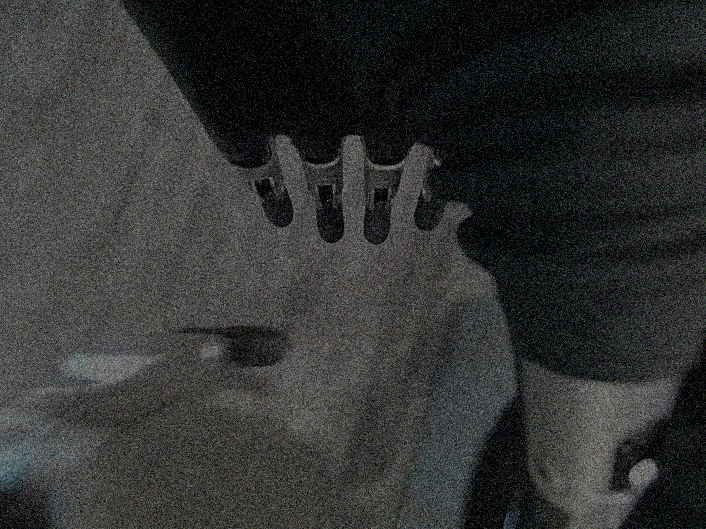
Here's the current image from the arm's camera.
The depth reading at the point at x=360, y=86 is 64 mm.
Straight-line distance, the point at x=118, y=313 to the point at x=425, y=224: 539 mm.
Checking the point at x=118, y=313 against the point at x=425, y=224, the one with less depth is the point at x=425, y=224.
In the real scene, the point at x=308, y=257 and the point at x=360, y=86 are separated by 509 mm, point to point.
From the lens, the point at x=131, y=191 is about 531 mm away.
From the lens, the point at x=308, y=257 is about 566 mm away.
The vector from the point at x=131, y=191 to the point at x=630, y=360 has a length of 637 mm.
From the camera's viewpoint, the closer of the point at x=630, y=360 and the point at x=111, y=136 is the point at x=630, y=360.
